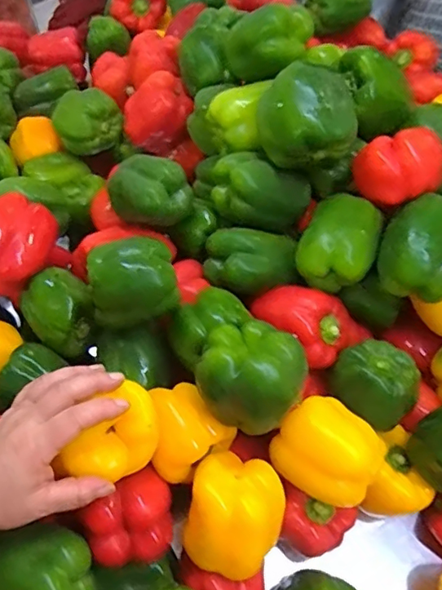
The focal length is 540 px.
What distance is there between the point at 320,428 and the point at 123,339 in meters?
0.195

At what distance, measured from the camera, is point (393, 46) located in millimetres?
873

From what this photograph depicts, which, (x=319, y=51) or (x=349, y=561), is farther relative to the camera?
(x=349, y=561)

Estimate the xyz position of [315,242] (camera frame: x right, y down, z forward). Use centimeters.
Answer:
(8.7, -4.9, 51.9)

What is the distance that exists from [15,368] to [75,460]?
0.397ft

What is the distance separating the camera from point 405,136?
1.670 feet

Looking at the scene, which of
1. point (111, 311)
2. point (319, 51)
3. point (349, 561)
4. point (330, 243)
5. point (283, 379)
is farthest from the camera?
point (349, 561)

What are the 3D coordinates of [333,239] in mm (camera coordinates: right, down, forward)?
(103, -52, 515)

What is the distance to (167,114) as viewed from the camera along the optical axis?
0.674m

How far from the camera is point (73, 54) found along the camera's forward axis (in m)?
0.817

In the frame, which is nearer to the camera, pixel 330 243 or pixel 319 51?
pixel 330 243

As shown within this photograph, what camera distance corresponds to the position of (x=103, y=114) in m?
0.675

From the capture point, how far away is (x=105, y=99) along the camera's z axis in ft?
2.221

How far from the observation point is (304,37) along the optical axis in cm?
59.7

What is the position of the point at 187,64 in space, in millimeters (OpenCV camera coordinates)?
(-42, -280, 654)

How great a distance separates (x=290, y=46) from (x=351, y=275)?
26.8 centimetres

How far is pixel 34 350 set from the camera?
50.7 cm

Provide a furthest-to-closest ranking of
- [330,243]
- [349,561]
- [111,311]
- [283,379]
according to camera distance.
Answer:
[349,561] → [330,243] → [111,311] → [283,379]

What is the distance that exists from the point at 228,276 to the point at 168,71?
294 mm

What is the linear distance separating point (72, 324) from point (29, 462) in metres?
0.164

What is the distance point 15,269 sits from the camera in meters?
0.512

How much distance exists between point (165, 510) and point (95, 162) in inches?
18.49

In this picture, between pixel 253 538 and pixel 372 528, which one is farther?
pixel 372 528
